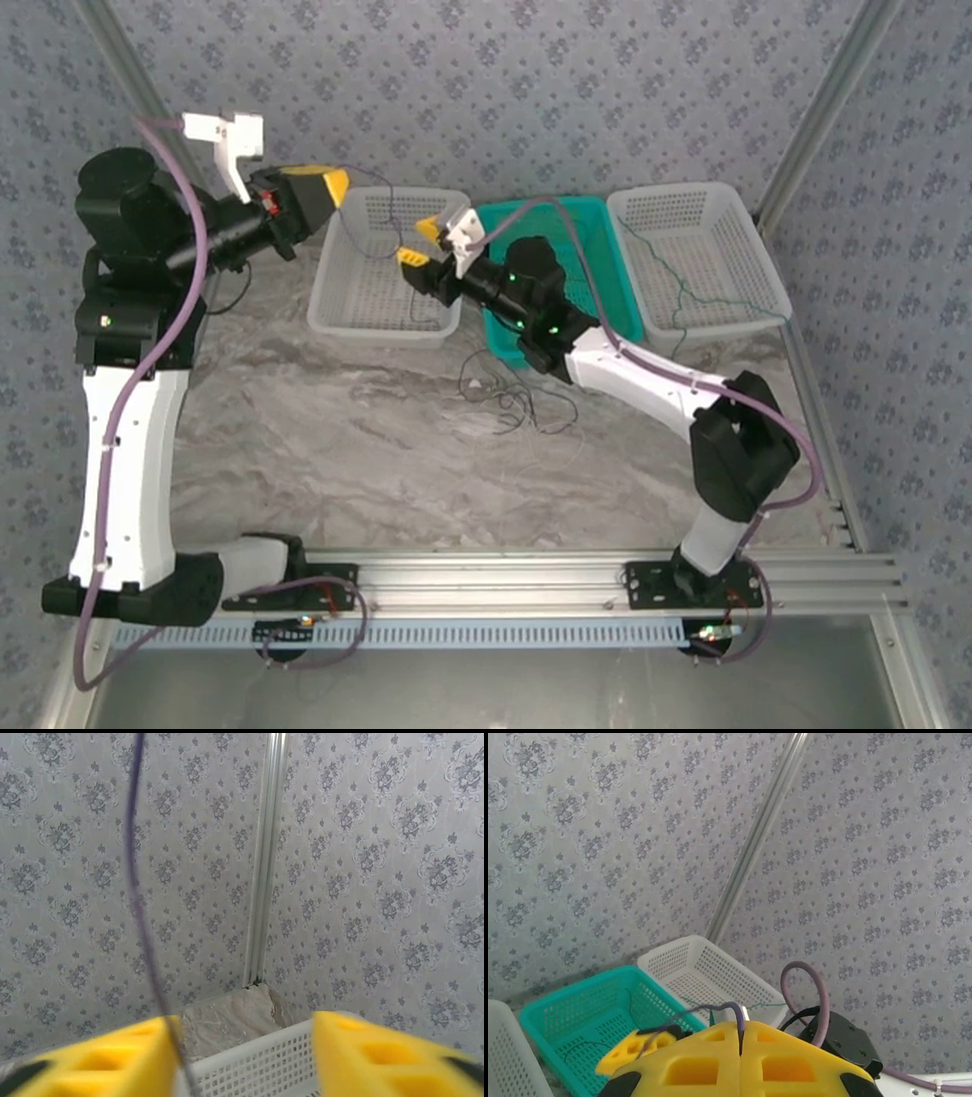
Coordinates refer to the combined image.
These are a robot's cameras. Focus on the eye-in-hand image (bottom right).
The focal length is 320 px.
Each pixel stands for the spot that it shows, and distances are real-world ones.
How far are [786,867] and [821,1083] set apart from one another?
0.881 m

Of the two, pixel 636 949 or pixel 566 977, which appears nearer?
pixel 566 977

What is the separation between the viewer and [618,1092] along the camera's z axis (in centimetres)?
5.7

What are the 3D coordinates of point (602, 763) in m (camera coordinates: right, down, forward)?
(-0.206, -0.245, 0.519)

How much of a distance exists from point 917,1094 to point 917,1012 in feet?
1.688

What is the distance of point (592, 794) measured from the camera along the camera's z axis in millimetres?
535

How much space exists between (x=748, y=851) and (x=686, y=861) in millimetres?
229

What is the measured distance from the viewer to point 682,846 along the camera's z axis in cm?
76.5

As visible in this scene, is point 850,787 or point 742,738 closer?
point 742,738

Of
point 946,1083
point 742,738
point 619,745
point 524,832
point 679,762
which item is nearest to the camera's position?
point 946,1083

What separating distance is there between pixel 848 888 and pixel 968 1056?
471 millimetres

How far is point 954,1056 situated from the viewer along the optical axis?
0.715 metres

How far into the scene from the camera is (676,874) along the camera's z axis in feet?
2.637

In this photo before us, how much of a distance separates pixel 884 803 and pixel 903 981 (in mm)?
426

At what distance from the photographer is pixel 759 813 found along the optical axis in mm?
910

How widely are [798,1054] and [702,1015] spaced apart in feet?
2.557

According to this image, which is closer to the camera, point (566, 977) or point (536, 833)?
point (536, 833)

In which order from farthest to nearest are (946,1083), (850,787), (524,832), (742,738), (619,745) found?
1. (850,787)
2. (742,738)
3. (619,745)
4. (524,832)
5. (946,1083)

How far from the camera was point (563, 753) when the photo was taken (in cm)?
46.9

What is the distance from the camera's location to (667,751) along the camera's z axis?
23.32 inches

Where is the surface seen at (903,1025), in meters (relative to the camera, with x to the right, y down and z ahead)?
(0.434, 0.273, 0.773)

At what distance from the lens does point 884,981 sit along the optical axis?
789 mm

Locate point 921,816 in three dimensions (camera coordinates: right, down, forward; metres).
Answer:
(0.425, -0.219, 0.697)
